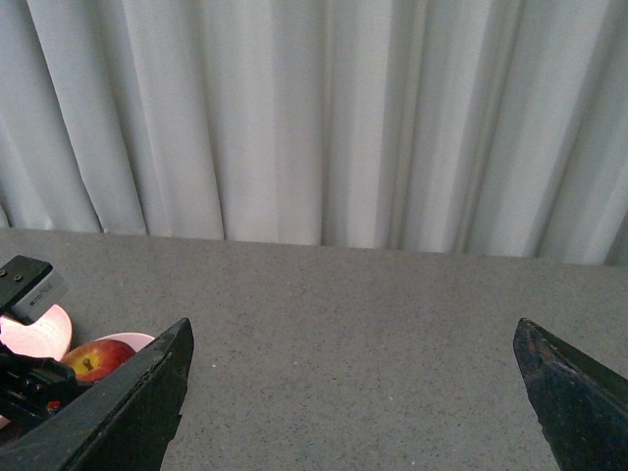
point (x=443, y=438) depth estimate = 38.6 cm
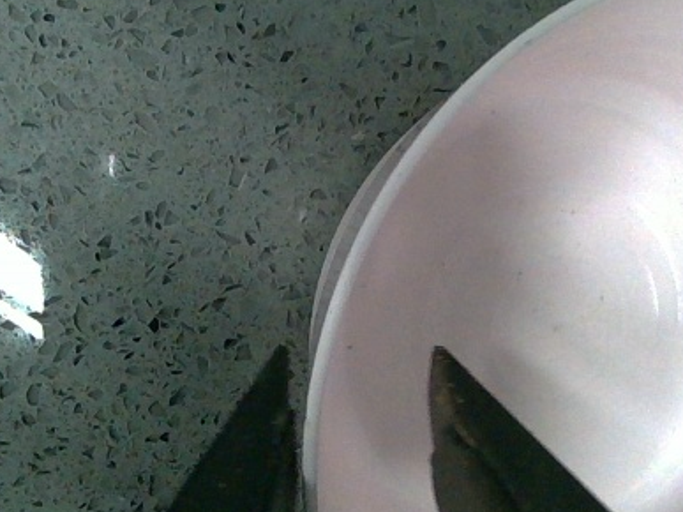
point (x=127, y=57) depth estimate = 11.4 cm
